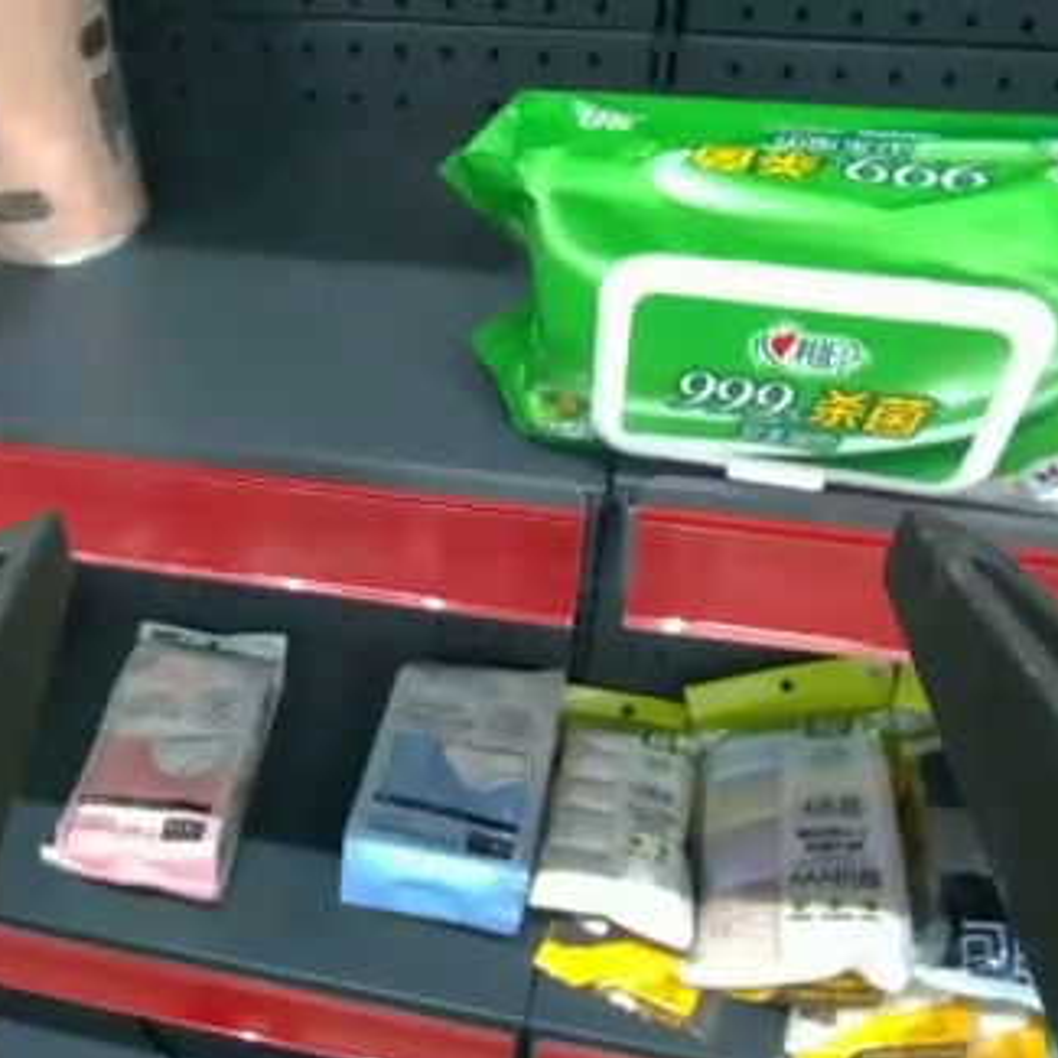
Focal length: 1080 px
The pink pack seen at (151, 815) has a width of 12 cm.
